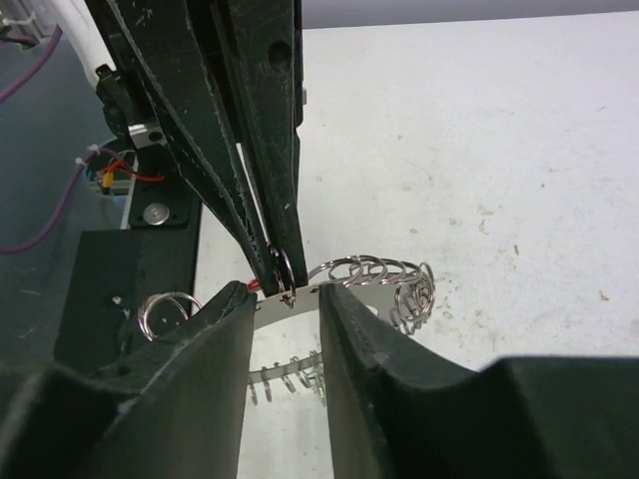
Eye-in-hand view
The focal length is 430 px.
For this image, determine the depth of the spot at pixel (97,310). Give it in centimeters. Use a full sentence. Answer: In camera coordinates, the spot at pixel (97,310) has a depth of 43.5 centimeters.
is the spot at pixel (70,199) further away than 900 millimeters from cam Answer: No.
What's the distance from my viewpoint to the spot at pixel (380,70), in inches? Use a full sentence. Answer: The depth of the spot at pixel (380,70) is 24.4 inches.
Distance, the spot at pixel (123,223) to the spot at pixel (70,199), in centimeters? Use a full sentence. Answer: The direct distance between the spot at pixel (123,223) and the spot at pixel (70,199) works out to 8.1 centimeters.
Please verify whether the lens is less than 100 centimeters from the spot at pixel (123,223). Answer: Yes.
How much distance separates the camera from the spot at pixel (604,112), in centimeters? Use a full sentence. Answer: The spot at pixel (604,112) appears at a camera distance of 58.3 centimeters.
